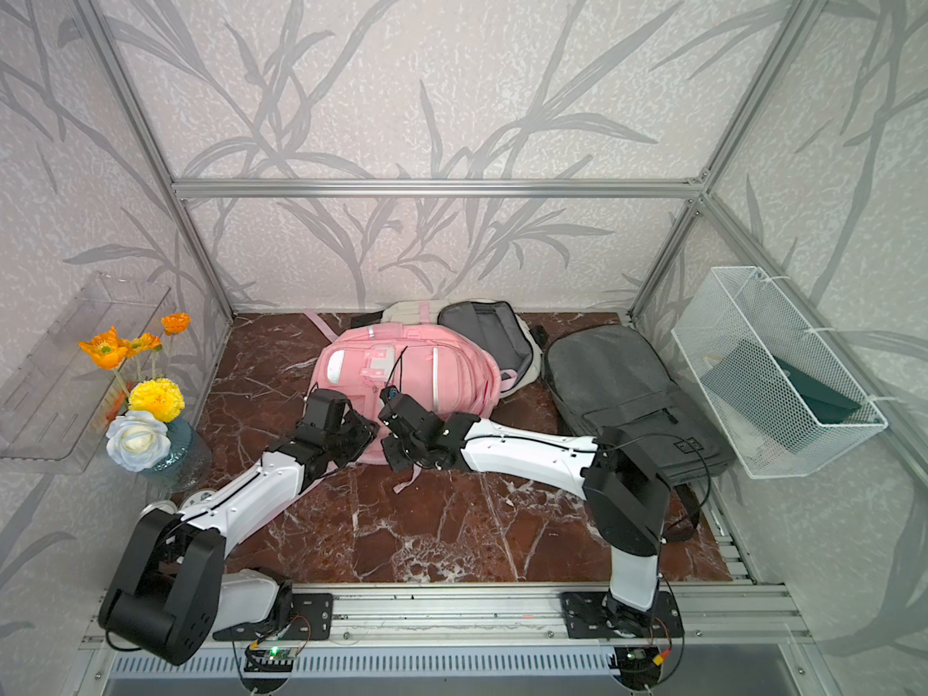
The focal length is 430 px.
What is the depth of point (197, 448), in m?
0.967
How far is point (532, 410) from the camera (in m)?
1.032
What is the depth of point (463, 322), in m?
1.182
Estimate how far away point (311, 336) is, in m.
1.177
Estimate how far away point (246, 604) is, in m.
0.572
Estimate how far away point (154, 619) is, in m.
0.414
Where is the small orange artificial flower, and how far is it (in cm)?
(173, 324), 75.0 cm
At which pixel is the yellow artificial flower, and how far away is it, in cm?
(162, 398), 68.1 cm
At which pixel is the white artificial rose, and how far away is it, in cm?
(149, 444), 61.3 cm
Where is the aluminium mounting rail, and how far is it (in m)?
(362, 617), 0.765 m
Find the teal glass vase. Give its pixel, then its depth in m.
(179, 473), 0.886 m
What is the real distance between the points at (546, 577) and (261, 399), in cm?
73.7
